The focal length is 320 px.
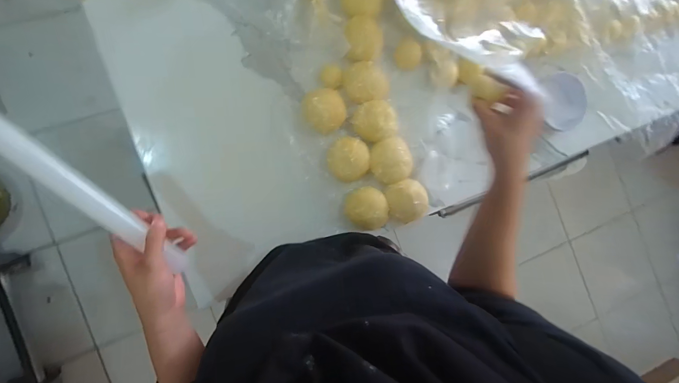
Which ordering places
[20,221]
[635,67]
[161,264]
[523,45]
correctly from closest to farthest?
[161,264] < [523,45] < [635,67] < [20,221]

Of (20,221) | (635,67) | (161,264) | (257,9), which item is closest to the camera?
(161,264)

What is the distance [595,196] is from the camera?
60.80 inches

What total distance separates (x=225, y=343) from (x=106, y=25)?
447mm

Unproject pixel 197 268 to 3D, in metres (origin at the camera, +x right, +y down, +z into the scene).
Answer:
(-0.215, 0.116, 0.484)

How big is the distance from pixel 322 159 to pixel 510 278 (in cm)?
30.7

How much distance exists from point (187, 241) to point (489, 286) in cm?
38.4

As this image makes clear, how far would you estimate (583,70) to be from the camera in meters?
0.575

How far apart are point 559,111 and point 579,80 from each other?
65 mm

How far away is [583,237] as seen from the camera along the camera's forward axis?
5.161 ft

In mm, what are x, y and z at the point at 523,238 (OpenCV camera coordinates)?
(932, 237, 1624)

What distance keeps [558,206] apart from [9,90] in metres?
2.382

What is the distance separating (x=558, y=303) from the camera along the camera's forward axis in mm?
1569

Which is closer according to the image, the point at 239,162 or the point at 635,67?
the point at 239,162

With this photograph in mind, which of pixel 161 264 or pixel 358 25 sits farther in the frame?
pixel 358 25

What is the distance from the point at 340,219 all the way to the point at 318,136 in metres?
0.137

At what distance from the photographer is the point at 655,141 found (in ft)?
2.102

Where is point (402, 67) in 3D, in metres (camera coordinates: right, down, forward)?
(0.108, -0.212, 0.551)

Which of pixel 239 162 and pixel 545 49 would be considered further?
pixel 545 49

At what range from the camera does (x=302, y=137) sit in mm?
492

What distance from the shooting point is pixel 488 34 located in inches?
20.90

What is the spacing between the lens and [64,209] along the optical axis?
1.172 metres

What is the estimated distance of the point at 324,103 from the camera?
1.549ft
